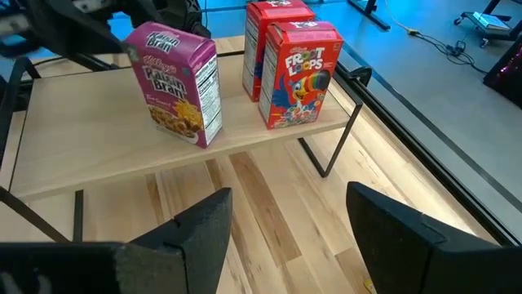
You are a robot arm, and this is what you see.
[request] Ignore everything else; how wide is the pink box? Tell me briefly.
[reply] Approximately 9 centimeters.
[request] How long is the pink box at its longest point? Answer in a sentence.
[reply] That's around 13 centimeters.
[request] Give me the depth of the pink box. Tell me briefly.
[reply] About 25 centimeters from the camera.
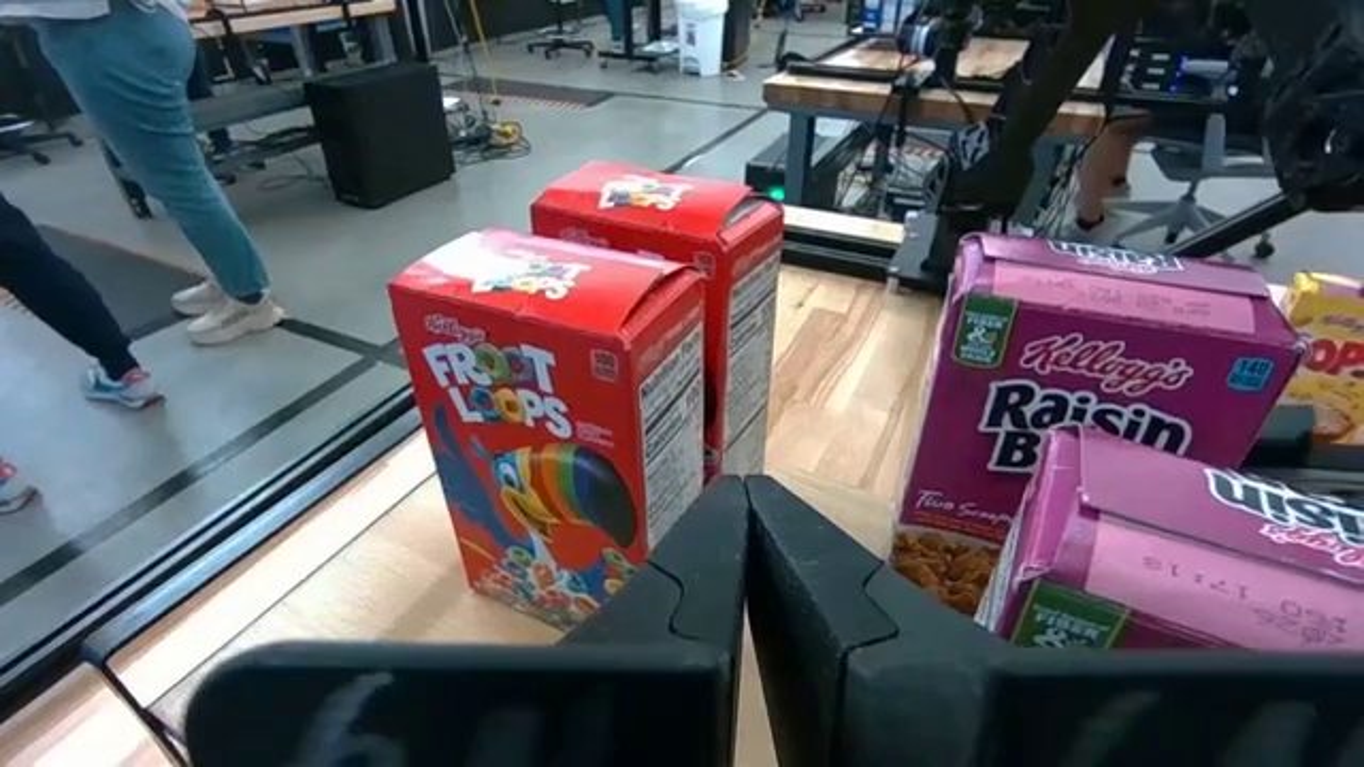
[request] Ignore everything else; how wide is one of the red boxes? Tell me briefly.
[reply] Approximately 8 centimeters.
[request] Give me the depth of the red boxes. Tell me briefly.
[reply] About 18 centimeters from the camera.
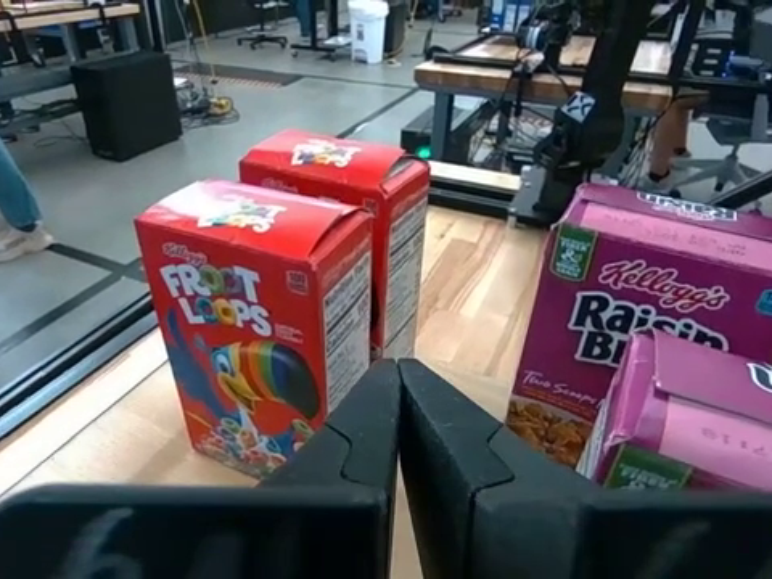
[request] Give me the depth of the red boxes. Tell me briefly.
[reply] About 17 centimeters from the camera.
